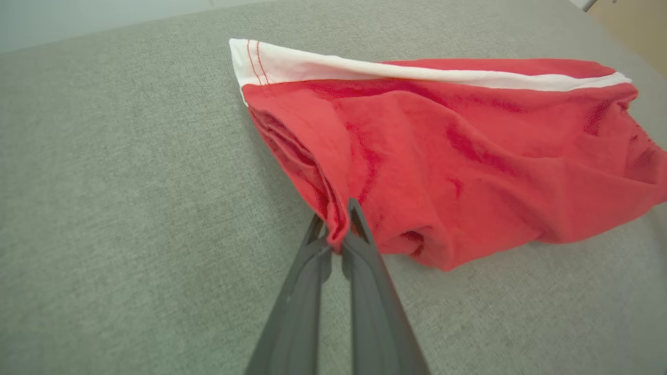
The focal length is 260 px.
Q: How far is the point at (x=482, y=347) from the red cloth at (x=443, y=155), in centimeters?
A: 11.5cm
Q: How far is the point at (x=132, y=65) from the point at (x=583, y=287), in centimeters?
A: 36.5cm
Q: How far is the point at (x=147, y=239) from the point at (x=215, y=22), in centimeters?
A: 20.5cm
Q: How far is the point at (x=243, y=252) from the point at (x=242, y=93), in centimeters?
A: 10.2cm
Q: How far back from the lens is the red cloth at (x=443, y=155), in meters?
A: 0.162m
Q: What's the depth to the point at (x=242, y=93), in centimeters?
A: 16.2cm
